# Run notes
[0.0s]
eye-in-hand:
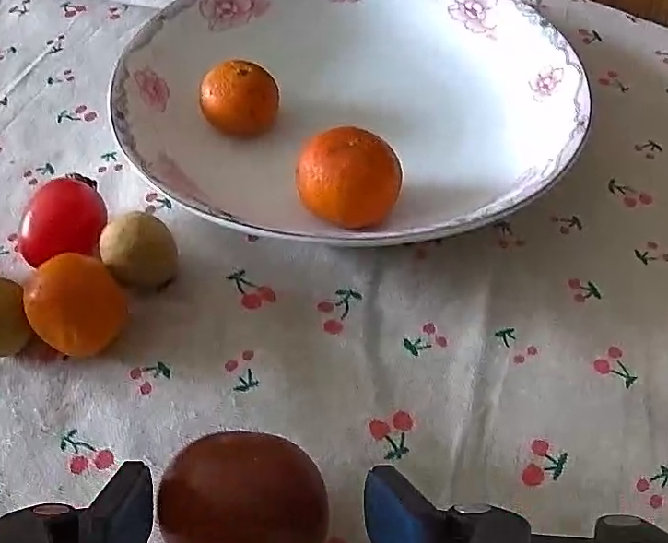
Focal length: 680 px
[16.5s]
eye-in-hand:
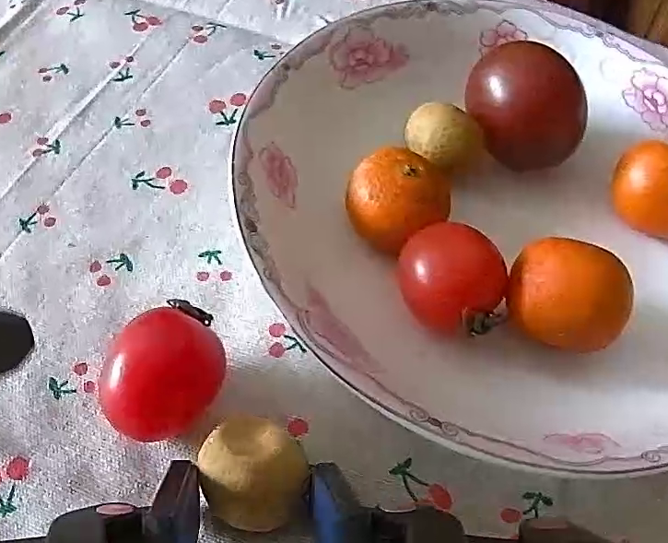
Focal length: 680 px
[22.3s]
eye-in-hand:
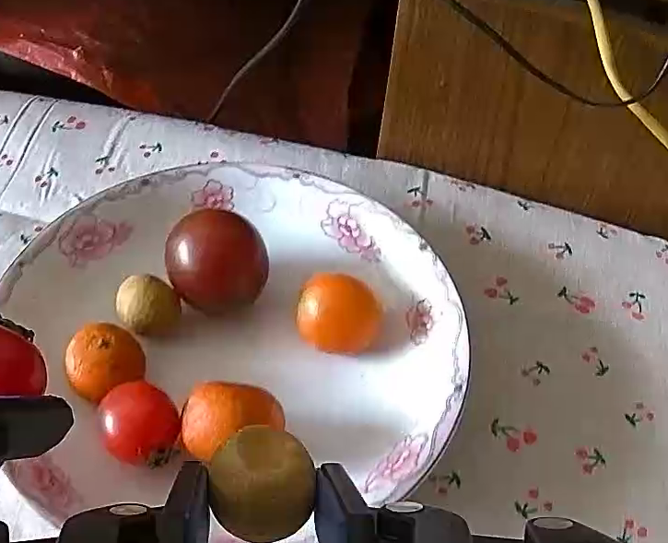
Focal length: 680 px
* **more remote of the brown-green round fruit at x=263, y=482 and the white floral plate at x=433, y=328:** white floral plate
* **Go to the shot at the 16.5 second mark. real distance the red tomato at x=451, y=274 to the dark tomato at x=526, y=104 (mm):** 69
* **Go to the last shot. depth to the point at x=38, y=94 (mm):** 396
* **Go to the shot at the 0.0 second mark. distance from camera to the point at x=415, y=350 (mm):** 214
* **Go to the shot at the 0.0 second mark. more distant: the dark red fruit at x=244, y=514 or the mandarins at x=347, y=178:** mandarins
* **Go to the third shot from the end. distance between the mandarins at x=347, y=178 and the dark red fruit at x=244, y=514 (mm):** 118
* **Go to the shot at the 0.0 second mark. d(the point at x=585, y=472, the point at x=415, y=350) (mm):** 66
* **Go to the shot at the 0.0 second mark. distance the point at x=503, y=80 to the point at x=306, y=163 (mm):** 108
